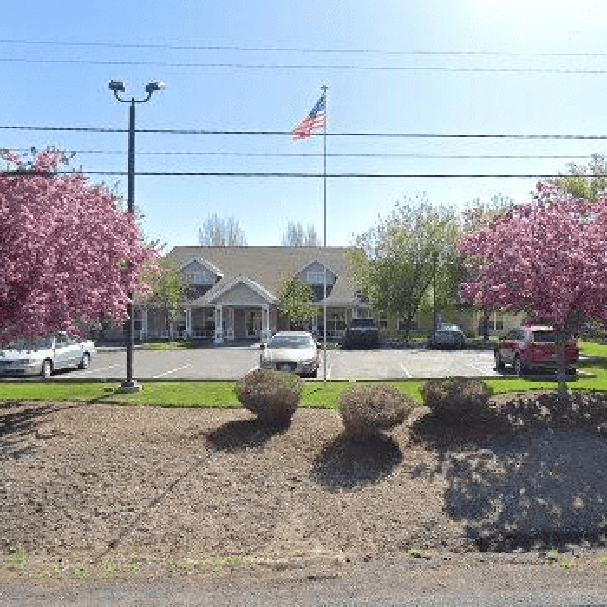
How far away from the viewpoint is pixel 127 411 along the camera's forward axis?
12.9 meters

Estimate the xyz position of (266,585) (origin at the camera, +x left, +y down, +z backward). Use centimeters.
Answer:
(35, 278, -649)

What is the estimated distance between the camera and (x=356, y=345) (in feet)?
119

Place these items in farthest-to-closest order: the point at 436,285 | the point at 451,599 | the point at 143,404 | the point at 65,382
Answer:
the point at 436,285
the point at 65,382
the point at 143,404
the point at 451,599

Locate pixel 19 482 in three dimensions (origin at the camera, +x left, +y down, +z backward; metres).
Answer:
(3.92, 2.54, -9.78)

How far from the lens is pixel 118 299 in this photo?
1318 cm

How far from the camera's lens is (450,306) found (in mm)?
42294

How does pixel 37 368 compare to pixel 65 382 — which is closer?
pixel 65 382

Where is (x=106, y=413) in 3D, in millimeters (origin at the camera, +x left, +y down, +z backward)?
(3605, 2079, -12834)

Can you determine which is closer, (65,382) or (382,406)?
(382,406)

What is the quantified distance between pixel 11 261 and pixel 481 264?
27.0 feet

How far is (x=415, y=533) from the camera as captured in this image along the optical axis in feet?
26.7

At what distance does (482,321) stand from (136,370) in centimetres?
3001

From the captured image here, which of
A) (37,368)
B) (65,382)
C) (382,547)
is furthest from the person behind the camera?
(37,368)

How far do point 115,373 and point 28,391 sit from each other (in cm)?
658

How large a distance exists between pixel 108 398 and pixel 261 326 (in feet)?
102

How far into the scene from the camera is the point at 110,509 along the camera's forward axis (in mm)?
9122

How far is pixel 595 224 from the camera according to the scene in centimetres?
1157

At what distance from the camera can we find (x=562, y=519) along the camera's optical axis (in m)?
8.34

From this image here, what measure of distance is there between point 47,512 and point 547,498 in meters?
6.73

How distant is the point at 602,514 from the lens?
8403 millimetres

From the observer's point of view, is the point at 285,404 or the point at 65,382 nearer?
the point at 285,404

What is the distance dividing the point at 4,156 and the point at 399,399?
26.3 feet
